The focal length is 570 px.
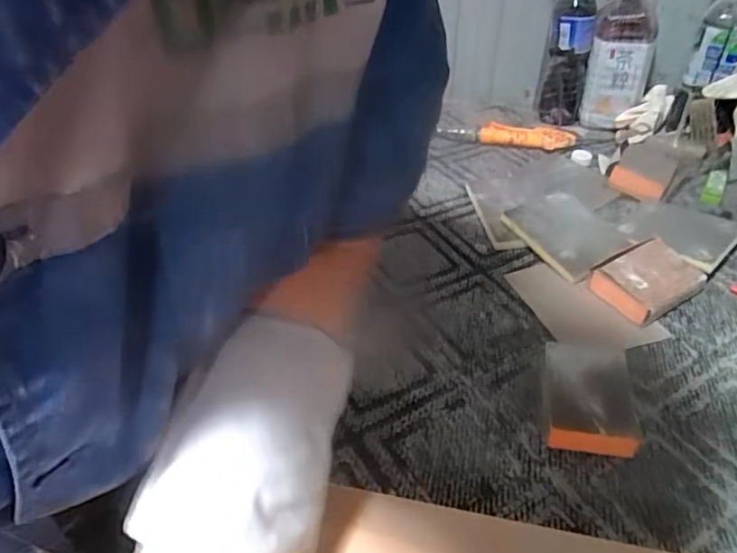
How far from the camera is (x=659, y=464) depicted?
17.17 inches

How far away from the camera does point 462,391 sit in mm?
497

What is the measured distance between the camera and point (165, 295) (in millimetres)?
239

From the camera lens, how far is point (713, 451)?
44.8 cm

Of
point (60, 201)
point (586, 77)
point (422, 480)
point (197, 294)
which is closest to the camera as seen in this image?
point (60, 201)

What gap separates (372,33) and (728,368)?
481 millimetres

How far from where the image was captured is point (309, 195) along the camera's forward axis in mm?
245

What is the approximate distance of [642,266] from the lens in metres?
0.597

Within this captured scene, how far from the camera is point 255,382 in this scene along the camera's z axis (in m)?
0.287

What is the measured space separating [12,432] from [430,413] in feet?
1.075

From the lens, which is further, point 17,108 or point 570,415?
point 570,415

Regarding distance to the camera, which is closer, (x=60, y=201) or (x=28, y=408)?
(x=60, y=201)

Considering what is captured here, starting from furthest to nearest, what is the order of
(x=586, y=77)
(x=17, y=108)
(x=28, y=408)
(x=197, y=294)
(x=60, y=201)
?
(x=586, y=77) > (x=197, y=294) > (x=28, y=408) > (x=60, y=201) > (x=17, y=108)

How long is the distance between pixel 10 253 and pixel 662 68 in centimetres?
98.4

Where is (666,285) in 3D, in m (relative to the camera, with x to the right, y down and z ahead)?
(0.311, 0.010, 0.580)

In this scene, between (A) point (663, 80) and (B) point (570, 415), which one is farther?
(A) point (663, 80)

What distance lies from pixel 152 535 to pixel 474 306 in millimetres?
384

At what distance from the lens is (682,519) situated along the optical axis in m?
0.403

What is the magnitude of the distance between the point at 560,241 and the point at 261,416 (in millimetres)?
457

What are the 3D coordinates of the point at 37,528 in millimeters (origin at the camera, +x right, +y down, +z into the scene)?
(-188, 144, 333)

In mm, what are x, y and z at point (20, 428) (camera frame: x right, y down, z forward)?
(-124, 55, 212)

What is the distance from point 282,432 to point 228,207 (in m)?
0.122

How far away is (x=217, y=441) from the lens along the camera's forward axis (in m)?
0.283
